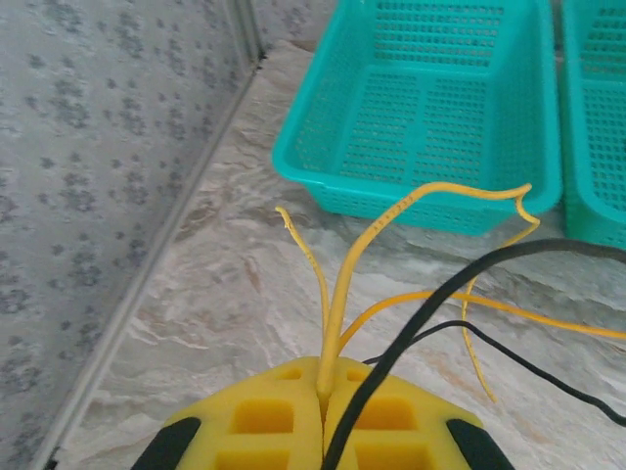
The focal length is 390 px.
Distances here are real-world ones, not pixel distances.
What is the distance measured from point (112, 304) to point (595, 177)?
1.973 ft

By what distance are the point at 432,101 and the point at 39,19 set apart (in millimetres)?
456

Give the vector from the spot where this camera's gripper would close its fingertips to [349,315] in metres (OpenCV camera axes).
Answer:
(0.031, 0.047, 0.302)

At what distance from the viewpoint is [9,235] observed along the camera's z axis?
0.33 metres

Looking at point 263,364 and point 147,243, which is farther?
point 147,243

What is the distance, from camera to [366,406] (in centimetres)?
7.2

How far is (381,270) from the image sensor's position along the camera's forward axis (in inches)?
16.42

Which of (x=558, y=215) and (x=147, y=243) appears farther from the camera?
(x=147, y=243)

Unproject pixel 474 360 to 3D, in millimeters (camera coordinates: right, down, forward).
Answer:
(146, 116, 356)

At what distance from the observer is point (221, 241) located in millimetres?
459

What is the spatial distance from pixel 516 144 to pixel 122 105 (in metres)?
0.44

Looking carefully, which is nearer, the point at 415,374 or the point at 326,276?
the point at 415,374

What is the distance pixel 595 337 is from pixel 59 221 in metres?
0.53

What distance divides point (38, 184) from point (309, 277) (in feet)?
0.90

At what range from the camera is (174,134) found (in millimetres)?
535

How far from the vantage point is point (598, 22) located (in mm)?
482

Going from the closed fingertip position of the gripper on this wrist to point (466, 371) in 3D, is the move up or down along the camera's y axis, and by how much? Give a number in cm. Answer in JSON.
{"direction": "down", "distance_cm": 9.1}

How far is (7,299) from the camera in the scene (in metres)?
0.34

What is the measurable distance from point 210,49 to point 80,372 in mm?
477

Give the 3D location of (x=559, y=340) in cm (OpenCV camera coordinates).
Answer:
(22.9, 9.9, 35.9)

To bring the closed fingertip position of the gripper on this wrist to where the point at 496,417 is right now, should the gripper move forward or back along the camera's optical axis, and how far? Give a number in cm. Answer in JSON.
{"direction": "forward", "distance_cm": 23.9}

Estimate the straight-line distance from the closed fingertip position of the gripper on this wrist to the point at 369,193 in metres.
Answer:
0.26

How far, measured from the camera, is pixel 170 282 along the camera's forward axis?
437mm

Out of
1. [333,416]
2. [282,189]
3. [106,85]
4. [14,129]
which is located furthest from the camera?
[282,189]

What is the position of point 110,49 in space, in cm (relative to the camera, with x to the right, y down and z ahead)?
(-22.0, -19.7, 40.3)

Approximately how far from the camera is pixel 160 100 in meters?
0.49

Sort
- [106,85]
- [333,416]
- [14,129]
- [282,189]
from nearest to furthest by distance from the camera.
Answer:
[333,416] → [14,129] → [106,85] → [282,189]
